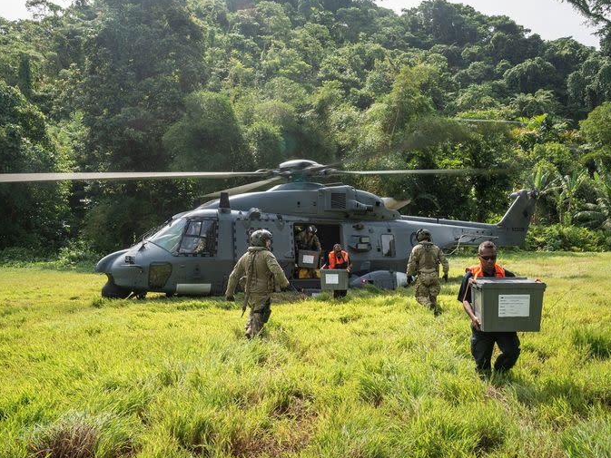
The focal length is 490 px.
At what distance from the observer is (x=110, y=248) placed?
20113 mm

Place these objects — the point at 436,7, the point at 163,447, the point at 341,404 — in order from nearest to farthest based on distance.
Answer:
the point at 163,447
the point at 341,404
the point at 436,7

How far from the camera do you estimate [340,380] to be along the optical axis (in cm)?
395

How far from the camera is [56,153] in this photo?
2298cm

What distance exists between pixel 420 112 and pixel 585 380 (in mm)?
22753

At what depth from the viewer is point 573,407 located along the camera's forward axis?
3.35 metres

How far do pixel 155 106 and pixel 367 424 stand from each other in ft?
66.1

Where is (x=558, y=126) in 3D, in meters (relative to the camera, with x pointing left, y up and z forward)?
(-19.16, 7.76, 36.38)

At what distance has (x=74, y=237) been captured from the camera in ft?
79.6

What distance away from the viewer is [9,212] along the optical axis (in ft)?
68.5

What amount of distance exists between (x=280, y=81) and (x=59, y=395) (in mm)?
24272

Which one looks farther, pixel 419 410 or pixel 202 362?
pixel 202 362

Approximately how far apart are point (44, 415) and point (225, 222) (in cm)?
628

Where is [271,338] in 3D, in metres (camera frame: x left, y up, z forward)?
(0.37, -1.22, 5.40)

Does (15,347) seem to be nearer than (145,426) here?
No

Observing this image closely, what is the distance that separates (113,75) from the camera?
792 inches

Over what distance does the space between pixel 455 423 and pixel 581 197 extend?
28.0 meters

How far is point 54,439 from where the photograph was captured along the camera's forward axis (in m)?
2.72

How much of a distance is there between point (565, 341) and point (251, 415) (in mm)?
3508

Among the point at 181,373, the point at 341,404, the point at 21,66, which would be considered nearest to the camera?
the point at 341,404

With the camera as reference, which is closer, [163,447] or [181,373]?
[163,447]

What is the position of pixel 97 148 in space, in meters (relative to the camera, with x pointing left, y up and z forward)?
(8.87, 3.45, 21.00)

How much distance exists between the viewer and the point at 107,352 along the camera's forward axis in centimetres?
468
